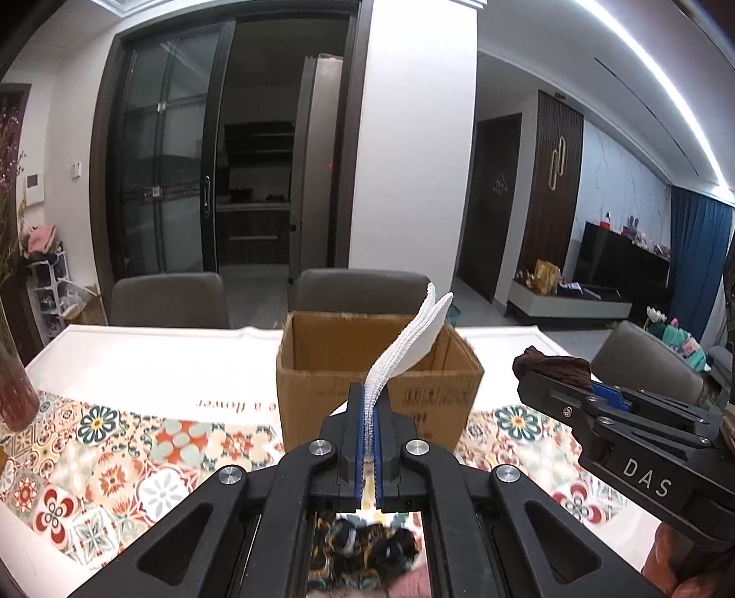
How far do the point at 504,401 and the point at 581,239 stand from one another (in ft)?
9.84

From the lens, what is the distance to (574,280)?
8.422ft

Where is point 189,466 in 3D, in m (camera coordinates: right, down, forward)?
(-0.240, 0.220, 0.288)

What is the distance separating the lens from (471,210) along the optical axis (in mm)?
3415

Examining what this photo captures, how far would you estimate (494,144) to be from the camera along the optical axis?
276.8cm

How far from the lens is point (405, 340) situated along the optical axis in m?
0.13

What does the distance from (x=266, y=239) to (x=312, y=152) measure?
6.505ft

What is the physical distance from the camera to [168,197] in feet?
4.13

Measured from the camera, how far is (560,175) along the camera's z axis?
7.076ft

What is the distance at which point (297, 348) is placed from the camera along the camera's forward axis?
1.383ft

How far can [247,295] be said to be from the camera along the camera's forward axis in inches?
102.28

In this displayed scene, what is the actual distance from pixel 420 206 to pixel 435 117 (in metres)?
0.48

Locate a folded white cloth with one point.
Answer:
(409, 345)

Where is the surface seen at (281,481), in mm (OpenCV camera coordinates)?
(-22, 46, 61)

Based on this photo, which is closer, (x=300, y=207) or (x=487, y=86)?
(x=300, y=207)

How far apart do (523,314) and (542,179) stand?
130.0cm

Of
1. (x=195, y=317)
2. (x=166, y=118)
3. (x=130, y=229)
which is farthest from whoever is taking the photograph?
(x=130, y=229)

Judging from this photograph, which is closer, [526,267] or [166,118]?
[166,118]
